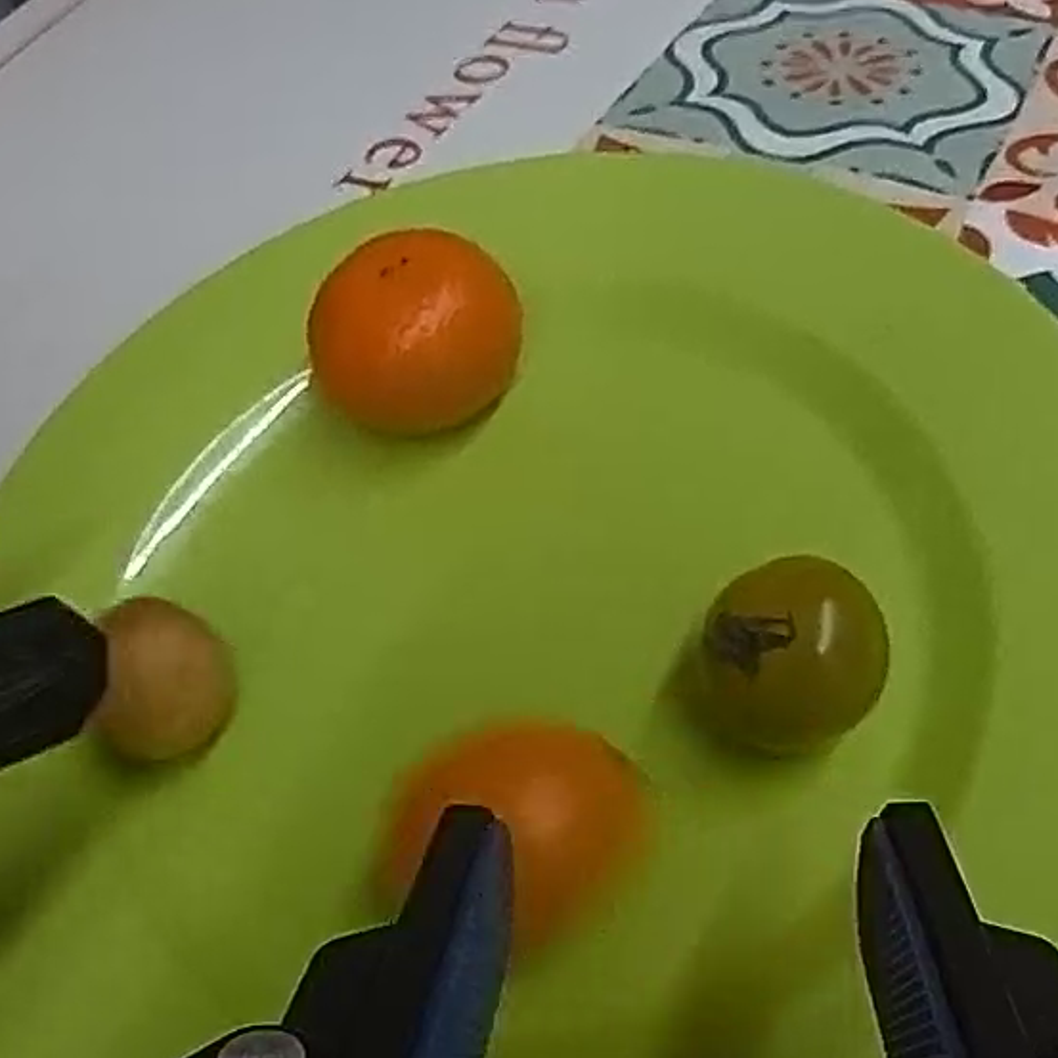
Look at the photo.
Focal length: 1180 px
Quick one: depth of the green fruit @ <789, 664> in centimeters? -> 16.5
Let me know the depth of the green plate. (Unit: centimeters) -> 22.6
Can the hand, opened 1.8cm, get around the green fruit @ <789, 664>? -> No.
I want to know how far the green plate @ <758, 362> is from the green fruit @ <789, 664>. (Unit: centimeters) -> 7.9
